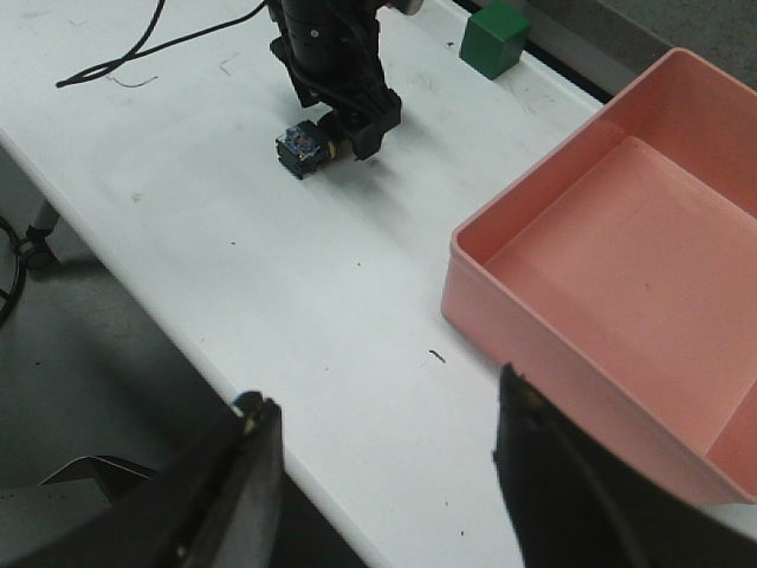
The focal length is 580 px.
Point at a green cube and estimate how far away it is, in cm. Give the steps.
Position in the image: (498, 28)
Endpoints: (467, 20), (520, 56)
Apparent size = sqrt((520 - 467)^2 + (56 - 20)^2) = 64 px
Actual size ≈ 6.9 cm
Depth = focal length * actual size / apparent size = 580 * 6.9 / 64 = 62.5 cm
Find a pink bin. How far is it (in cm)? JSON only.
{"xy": [603, 277], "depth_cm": 50.0}
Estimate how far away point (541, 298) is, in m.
0.483
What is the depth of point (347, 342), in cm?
45.4
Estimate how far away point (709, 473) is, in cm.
33.4
